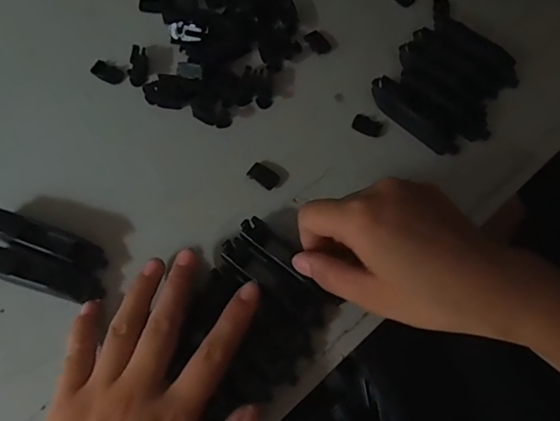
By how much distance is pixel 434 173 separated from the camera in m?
0.33

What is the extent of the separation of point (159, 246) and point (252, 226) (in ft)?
0.20

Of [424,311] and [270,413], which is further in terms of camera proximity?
[270,413]

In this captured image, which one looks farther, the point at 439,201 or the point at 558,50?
the point at 558,50

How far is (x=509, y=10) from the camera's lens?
0.38 meters

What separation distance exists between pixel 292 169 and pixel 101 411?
7.25 inches

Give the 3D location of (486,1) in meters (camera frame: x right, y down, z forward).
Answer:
(0.169, -0.171, 0.383)

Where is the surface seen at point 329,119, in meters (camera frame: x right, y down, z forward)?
(0.036, -0.066, 0.339)

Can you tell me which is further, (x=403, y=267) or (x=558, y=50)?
(x=558, y=50)

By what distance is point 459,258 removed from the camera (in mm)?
230

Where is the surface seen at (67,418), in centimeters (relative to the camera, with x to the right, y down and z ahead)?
(-10.5, 10.3, 23.1)

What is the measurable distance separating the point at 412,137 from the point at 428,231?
12.6 centimetres

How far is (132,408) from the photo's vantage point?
0.23 metres

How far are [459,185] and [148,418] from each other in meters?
0.25

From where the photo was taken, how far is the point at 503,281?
0.23 m

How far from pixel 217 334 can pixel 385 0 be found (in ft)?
0.97

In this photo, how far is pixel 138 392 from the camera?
0.756 ft

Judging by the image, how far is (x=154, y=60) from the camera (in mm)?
343

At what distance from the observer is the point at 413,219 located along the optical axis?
0.24 m

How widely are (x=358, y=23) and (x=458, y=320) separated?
0.25 meters

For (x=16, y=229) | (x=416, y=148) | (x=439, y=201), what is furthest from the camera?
(x=416, y=148)

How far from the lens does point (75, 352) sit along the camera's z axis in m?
0.25

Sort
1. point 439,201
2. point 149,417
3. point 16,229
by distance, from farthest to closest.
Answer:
point 16,229, point 439,201, point 149,417
